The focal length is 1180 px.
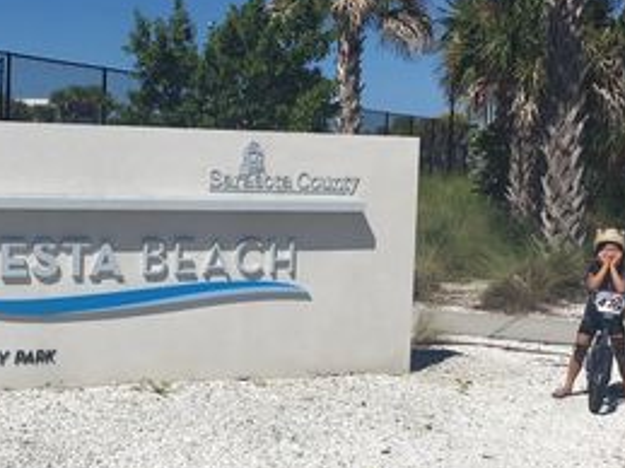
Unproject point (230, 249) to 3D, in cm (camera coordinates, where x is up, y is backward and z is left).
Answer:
(-12, -868, 61)

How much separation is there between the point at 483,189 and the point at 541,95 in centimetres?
410

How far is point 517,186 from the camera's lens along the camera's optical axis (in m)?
20.3

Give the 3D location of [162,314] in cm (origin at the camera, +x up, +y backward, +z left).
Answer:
(-58, -838, 107)

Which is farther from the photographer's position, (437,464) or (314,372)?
(314,372)

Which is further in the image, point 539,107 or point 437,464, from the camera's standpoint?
point 539,107

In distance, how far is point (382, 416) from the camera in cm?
801

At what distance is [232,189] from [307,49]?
1192 cm

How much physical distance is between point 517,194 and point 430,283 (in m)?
5.45

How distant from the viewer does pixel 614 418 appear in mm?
8535

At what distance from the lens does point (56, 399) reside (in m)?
7.60

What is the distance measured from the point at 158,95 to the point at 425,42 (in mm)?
5328

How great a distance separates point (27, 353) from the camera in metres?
7.80

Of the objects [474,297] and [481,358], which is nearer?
[481,358]

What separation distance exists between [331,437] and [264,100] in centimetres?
1313

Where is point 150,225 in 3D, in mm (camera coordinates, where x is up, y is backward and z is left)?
(59, -8282, 1141)

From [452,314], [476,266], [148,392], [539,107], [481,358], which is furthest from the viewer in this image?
[539,107]

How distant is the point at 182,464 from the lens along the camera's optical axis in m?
6.50

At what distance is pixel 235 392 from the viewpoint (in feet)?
27.2

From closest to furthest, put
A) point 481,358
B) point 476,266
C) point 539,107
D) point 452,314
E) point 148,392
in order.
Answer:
point 148,392 < point 481,358 < point 452,314 < point 476,266 < point 539,107

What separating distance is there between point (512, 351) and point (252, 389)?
11.9ft

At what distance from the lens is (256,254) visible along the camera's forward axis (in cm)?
881

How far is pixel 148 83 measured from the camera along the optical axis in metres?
19.3
